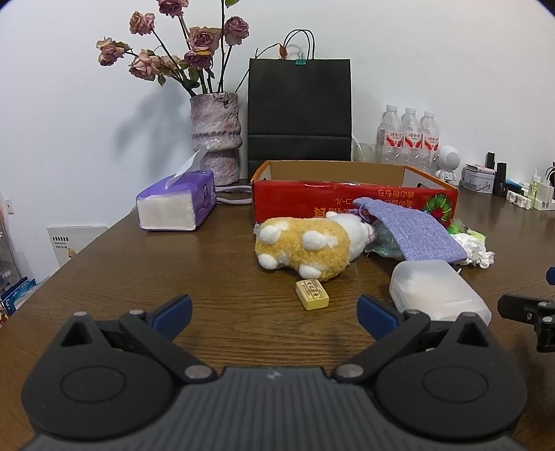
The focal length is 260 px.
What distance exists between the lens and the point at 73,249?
90.5 cm

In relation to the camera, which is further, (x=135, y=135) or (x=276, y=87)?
(x=135, y=135)

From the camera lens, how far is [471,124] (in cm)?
64.0

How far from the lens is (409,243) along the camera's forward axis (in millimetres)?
246

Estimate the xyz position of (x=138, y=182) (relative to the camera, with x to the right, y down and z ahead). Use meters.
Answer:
(-0.467, -0.171, 0.785)

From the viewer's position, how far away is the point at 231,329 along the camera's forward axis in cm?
20.4

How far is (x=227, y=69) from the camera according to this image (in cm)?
63.8

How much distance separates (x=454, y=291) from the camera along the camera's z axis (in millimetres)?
171

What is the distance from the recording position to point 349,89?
1.775 feet

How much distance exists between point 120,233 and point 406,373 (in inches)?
17.89

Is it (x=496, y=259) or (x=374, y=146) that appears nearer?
(x=496, y=259)

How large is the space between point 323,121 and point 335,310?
502 millimetres

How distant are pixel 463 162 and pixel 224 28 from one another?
837 millimetres

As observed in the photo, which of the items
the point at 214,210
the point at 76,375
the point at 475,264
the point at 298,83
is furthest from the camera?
the point at 298,83

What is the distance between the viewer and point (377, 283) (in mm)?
257

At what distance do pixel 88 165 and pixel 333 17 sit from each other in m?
0.98

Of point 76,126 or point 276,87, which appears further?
point 76,126

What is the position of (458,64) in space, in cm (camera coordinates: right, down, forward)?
(61.2, -56.3, 56.0)

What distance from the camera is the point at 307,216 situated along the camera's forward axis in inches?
14.76

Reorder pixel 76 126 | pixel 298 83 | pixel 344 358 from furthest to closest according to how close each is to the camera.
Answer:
pixel 76 126 → pixel 298 83 → pixel 344 358

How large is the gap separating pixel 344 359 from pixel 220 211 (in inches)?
14.40

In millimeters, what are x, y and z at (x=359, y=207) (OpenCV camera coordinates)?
(109, -32, 320)

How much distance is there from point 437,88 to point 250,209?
71.2cm
